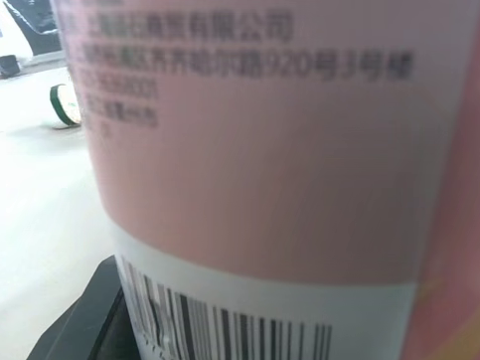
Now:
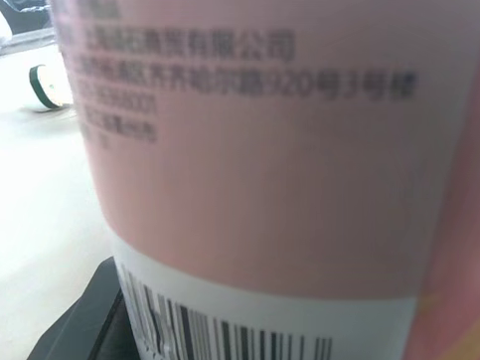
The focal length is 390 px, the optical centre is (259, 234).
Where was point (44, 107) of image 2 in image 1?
[62, 124]
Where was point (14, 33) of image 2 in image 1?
[35, 54]
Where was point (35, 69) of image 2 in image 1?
[55, 88]
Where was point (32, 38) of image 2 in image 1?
[53, 58]
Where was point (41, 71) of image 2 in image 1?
[61, 89]
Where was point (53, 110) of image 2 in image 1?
[71, 127]
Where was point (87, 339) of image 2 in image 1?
on the gripper
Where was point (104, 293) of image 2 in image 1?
on the gripper
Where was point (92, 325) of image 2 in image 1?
on the gripper
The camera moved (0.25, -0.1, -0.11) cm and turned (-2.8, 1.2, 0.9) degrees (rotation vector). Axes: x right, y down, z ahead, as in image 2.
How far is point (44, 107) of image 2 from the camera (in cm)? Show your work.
Match in image 1: (62, 124)
Lens distortion: small
Without the rotation = (62, 124) rotated by (2.8, -1.2, -0.9) degrees = (47, 105)
Disparity in x = 47 − 44 = 3 px, too small to triangulate
Depth ≈ 25.2 cm
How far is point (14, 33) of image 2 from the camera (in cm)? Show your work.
Match in image 1: (35, 54)
Lens distortion: small
Without the rotation = (35, 54) rotated by (2.8, -1.2, -0.9) degrees = (15, 32)
Disparity in x = 15 − 14 = 1 px, too small to triangulate
Depth ≈ 41.3 cm
